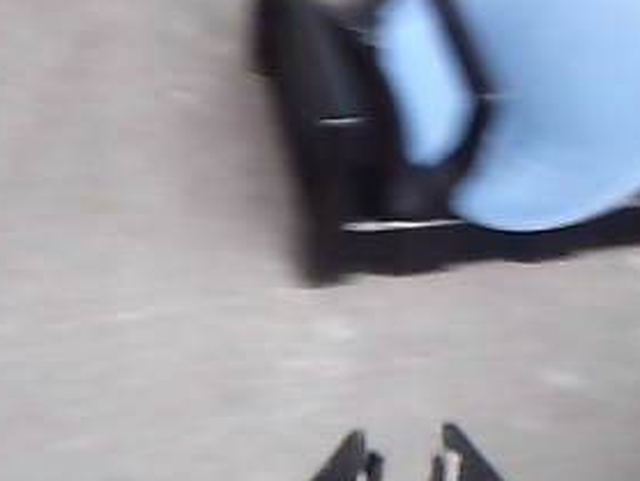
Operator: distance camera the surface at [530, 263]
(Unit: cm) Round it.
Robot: approx. 38 cm
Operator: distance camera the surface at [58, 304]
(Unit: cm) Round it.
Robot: approx. 35 cm
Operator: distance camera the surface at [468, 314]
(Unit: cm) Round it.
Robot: approx. 36 cm
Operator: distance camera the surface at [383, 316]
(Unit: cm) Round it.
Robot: approx. 36 cm
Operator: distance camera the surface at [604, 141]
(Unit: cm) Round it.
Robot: approx. 33 cm
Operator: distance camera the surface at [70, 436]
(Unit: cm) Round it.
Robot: approx. 32 cm
